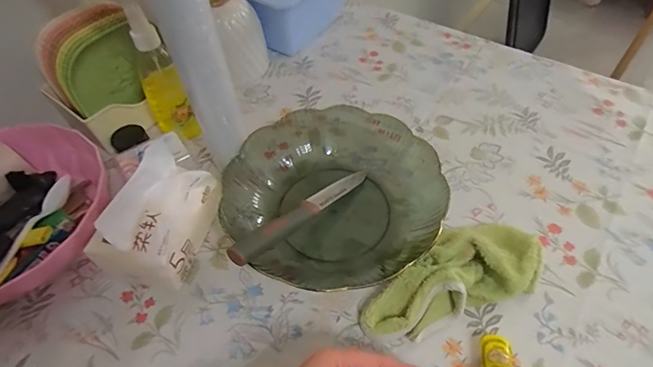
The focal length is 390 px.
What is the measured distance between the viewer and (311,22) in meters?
0.669

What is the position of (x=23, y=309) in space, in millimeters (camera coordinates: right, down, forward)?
(-321, 134, 412)

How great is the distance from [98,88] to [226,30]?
18.3 cm

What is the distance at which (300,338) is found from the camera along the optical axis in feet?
1.249

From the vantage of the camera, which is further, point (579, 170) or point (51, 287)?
point (579, 170)

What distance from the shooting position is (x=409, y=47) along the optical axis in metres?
0.667

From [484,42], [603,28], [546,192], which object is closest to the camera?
[546,192]

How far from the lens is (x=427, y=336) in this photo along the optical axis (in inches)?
14.69

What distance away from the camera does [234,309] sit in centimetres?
40.1

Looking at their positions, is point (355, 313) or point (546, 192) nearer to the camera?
point (355, 313)

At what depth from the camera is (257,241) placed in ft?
1.220

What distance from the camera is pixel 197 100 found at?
425 millimetres

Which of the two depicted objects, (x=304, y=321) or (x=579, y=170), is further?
(x=579, y=170)

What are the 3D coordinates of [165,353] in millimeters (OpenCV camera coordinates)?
(-158, 167, 379)

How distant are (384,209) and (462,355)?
178 millimetres

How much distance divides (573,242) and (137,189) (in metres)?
0.463

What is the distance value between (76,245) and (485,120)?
52.9cm

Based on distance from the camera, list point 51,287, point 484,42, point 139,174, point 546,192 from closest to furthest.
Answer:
1. point 139,174
2. point 51,287
3. point 546,192
4. point 484,42

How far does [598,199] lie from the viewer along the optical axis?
18.41 inches

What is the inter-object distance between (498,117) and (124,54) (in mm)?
506

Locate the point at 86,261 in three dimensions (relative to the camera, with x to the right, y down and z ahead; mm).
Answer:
(-275, 91, 447)

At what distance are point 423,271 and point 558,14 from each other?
2.482 metres

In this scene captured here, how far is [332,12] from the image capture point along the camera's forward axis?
695 millimetres
